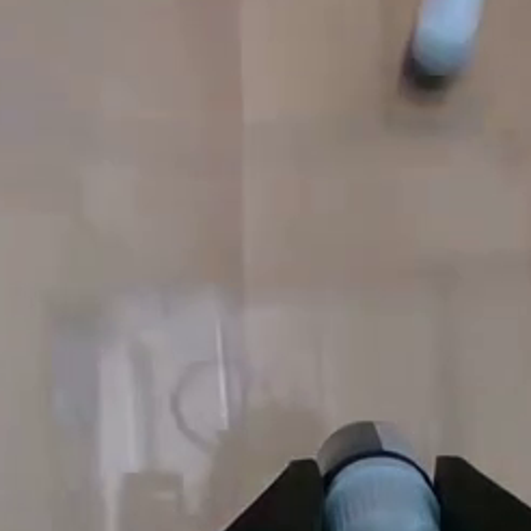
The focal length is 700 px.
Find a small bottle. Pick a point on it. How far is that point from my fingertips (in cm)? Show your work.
Where the fingertips would meet: at (381, 491), depth ≈ 11.0 cm
Small bottle: at (452, 3), depth ≈ 23.1 cm
Forward = object depth - fingertip depth = 23.1 - 11.0 = 12.1 cm
Right of the fingertips ≈ 3.5 cm
Down from the fingertips ≈ -14.1 cm
Straight-line distance = √(forward² + right² + down²) = √(12.1² + 3.5² + (-14.1)²) = 18.9 cm
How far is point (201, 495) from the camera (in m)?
0.22
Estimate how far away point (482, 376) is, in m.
0.23
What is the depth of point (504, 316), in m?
0.24
